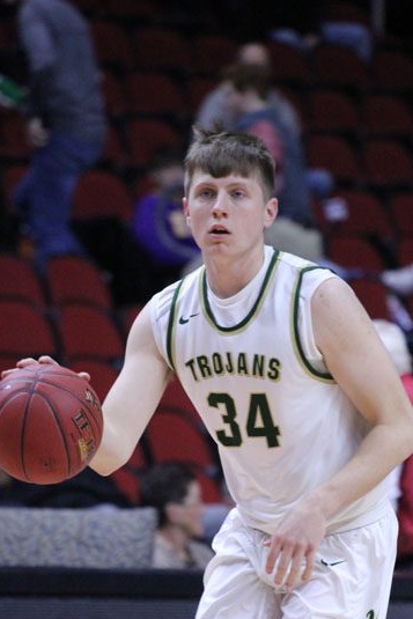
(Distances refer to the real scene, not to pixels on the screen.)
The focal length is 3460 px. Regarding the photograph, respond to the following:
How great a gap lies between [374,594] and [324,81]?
62.3 ft

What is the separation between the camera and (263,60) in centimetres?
2229

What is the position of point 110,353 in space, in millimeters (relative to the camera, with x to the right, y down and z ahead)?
(-534, 244, 19275)

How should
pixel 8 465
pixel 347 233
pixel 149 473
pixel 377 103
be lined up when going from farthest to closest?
pixel 377 103
pixel 347 233
pixel 149 473
pixel 8 465

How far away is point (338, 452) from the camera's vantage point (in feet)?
29.4

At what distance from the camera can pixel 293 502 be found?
29.2 ft

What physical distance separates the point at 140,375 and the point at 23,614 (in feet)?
6.59

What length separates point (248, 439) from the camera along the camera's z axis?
8.89 metres

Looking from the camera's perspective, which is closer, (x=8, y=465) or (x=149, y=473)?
(x=8, y=465)

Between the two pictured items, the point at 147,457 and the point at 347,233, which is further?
the point at 347,233

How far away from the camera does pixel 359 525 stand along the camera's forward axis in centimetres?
895

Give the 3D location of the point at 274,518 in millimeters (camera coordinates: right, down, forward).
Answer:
(176, 540, 8928)

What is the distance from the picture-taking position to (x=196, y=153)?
8.96 m

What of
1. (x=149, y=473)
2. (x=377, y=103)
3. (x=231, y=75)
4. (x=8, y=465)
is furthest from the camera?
(x=377, y=103)

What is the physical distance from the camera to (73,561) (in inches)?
522

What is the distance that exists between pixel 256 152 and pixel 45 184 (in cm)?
1124

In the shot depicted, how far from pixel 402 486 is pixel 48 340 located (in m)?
6.15

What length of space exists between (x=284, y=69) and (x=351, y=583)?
61.7ft

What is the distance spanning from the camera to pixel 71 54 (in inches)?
797

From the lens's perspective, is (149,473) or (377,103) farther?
(377,103)

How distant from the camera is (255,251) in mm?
8971

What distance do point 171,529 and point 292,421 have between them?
5.53 metres

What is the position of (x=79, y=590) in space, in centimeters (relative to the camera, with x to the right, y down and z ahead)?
(-41, 91, 1122)
